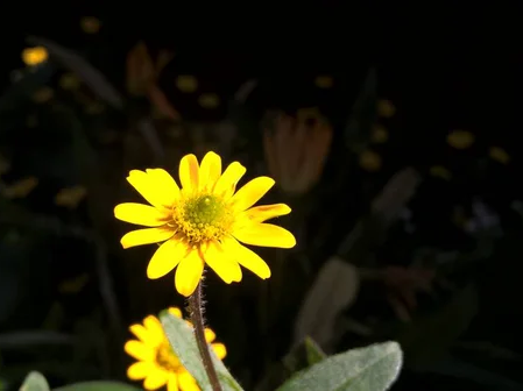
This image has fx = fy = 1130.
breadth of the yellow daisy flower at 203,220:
2.1 centimeters.
